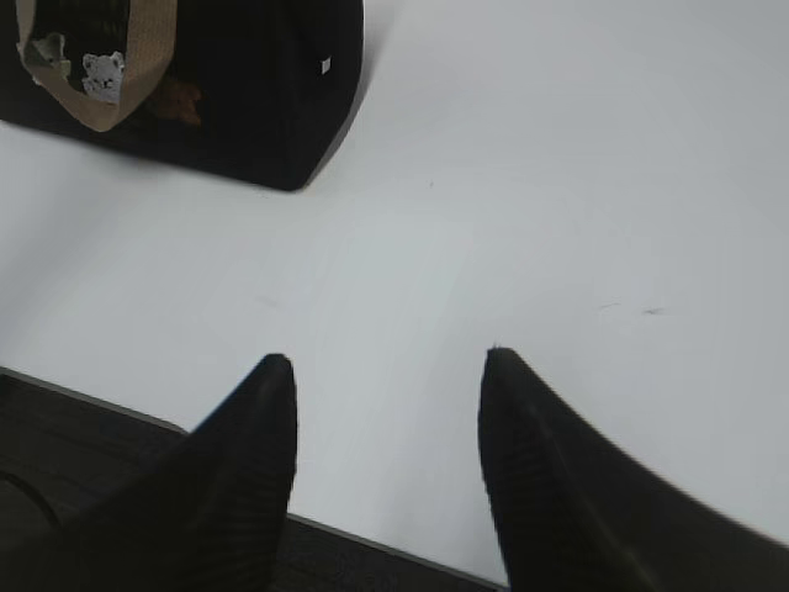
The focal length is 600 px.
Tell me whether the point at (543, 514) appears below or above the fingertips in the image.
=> below
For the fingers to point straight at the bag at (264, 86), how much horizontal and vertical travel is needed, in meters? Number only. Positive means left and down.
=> (0.073, -0.023)
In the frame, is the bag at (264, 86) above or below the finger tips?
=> above
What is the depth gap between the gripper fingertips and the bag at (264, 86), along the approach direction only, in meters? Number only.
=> 0.295
